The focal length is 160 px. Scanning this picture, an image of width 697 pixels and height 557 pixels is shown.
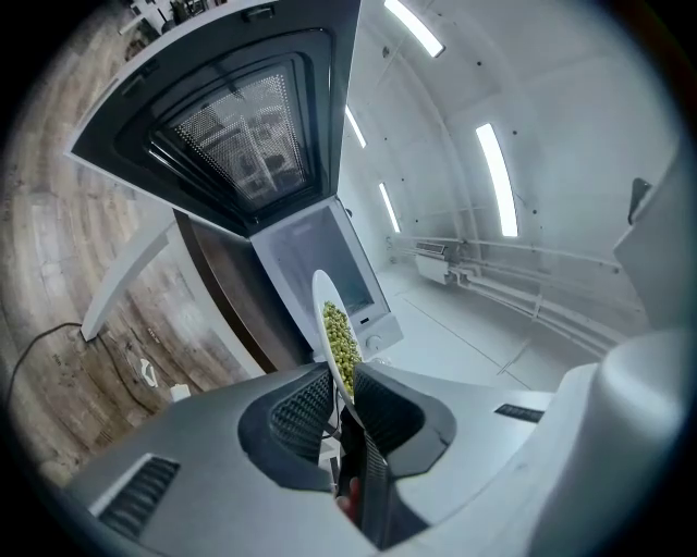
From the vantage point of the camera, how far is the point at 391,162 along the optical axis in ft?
11.21

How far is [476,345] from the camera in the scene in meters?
1.75

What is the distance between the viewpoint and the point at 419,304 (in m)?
2.99

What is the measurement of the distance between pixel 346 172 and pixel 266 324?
478.5 centimetres

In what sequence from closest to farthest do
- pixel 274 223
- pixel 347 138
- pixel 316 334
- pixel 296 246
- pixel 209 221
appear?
pixel 209 221, pixel 274 223, pixel 316 334, pixel 296 246, pixel 347 138

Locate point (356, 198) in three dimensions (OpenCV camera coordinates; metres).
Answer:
(0.237, -2.194, 4.296)

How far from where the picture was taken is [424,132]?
2223 millimetres

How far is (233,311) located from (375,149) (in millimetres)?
4820

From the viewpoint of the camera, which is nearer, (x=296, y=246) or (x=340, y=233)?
(x=340, y=233)

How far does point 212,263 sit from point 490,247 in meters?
3.30

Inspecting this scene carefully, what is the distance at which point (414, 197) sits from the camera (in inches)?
132.77

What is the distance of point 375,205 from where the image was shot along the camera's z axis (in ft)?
14.56

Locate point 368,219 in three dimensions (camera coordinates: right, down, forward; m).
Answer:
(0.583, -1.660, 4.504)

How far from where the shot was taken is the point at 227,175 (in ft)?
0.54

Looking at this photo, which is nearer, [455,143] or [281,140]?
[281,140]

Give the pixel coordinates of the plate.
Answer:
(320, 297)

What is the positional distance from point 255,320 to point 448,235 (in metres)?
3.60

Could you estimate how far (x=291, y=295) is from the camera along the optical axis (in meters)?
0.39
